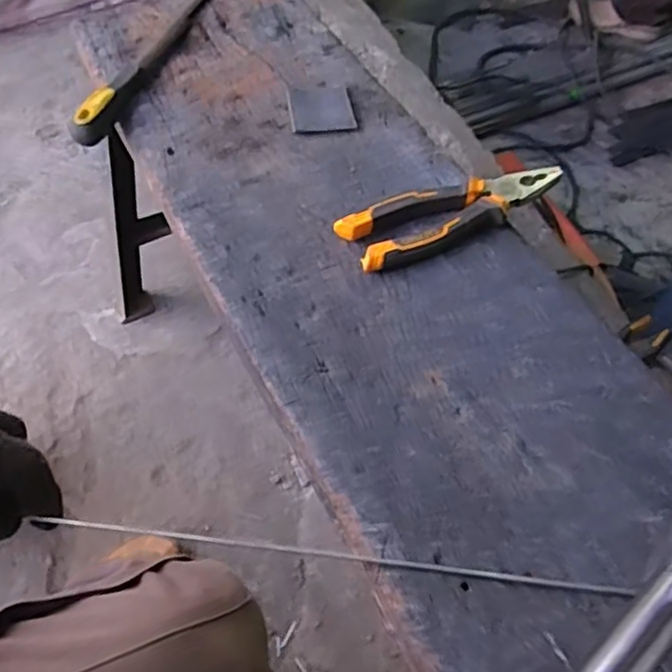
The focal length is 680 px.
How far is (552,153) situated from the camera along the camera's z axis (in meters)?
1.634

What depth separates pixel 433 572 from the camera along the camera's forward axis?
1.305 ft

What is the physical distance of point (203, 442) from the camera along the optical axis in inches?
34.88

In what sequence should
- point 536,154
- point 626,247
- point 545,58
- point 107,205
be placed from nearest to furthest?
1. point 107,205
2. point 626,247
3. point 536,154
4. point 545,58

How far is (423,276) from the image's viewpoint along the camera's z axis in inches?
20.74

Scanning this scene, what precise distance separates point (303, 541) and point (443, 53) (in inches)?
57.47

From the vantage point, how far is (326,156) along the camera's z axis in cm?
60.4

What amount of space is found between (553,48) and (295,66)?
1.433 metres

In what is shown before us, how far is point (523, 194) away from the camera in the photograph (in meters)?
0.557

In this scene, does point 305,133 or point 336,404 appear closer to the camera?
point 336,404

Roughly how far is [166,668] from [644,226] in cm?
147.5

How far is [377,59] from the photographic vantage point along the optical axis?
3.928 feet

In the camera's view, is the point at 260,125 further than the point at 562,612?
Yes

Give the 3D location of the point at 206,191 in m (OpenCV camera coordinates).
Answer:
(-0.110, -0.122, 0.572)

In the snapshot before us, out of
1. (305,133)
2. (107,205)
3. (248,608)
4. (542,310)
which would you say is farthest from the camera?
(107,205)

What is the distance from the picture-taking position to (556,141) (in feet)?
5.407

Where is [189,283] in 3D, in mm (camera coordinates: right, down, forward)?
(-224, -81, 1033)

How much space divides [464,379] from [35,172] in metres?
0.978

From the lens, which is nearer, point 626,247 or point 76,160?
point 76,160

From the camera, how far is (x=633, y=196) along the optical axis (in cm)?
156.6

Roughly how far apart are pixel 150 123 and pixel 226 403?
1.347 ft

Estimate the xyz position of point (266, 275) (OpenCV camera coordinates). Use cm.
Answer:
(-5.4, -4.7, 52.2)

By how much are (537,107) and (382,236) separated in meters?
1.325
